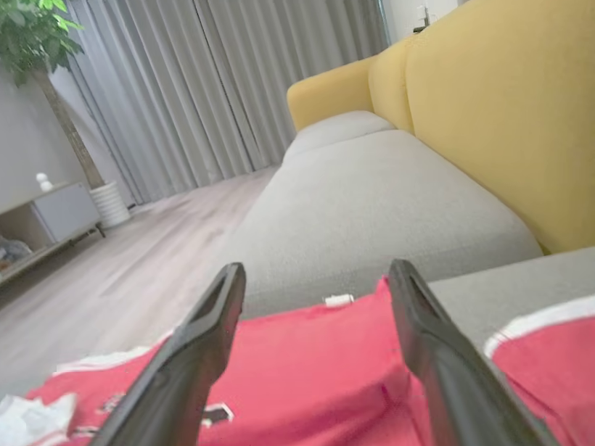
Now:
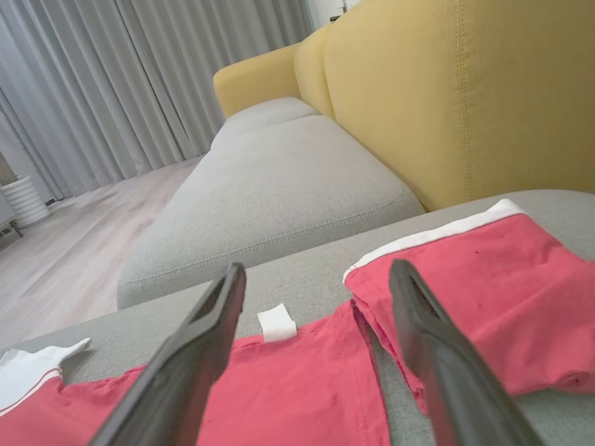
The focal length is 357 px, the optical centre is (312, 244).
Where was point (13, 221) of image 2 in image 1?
[98, 223]
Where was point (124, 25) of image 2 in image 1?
[206, 42]
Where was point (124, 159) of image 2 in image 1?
[199, 168]
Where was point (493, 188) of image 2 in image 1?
out of view
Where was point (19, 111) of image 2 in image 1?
[110, 122]
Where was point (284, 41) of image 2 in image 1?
[358, 55]
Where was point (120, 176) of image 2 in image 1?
[195, 184]
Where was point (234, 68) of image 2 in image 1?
[308, 82]
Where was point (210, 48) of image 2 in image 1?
[284, 64]
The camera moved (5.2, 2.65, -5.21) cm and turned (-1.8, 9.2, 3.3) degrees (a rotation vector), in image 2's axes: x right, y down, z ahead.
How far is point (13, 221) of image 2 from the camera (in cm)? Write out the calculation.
Same point in image 1: (98, 223)
Lens distortion: too large to triangulate
Estimated depth ~ 257.7 cm
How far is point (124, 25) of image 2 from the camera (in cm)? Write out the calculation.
Same point in image 1: (206, 42)
Lens distortion: small
Corrected for the turn = (206, 42) rotated by (1.8, -9.2, -3.3) degrees = (124, 21)
Disparity in y = 21 - 25 = -4 px, too small to triangulate
Estimated depth ~ 305.0 cm
